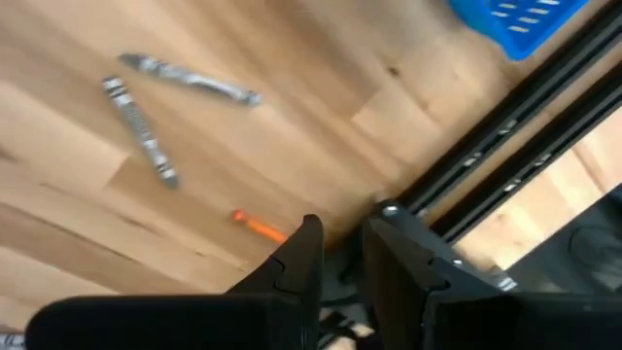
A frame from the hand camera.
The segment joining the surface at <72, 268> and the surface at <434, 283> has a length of 326 mm.
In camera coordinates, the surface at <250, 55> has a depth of 218 mm.
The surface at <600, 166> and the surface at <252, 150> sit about 342 mm from each other.
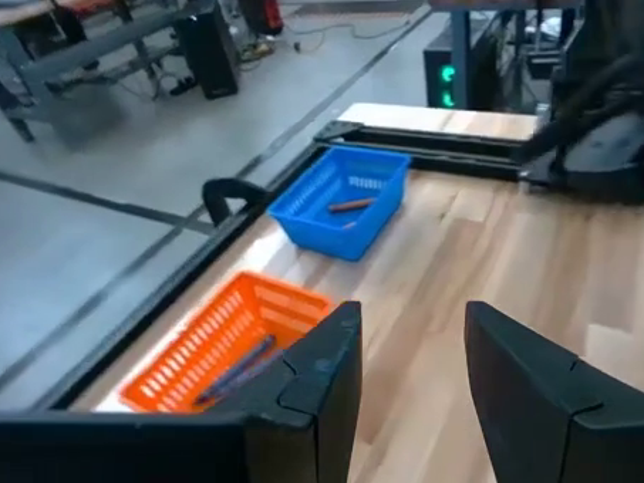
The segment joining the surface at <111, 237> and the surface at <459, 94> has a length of 1787 mm.
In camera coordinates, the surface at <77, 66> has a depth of 3236 mm.
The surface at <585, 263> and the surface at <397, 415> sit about 246 mm from each other.
